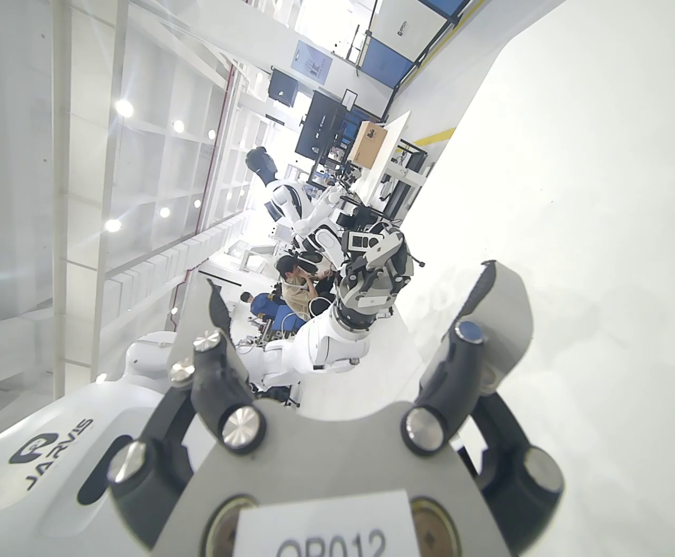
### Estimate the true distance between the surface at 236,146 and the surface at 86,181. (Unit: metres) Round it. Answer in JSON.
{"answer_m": 2.9}

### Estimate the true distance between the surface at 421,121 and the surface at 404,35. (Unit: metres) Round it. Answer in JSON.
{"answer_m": 1.3}

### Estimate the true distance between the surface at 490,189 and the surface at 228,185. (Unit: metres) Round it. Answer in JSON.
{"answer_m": 6.4}

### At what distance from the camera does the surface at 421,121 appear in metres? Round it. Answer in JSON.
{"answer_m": 2.7}

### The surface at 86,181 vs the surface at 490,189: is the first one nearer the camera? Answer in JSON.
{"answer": false}

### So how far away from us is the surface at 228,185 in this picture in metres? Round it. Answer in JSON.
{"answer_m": 5.7}

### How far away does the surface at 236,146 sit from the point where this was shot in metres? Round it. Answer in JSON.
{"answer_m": 5.5}

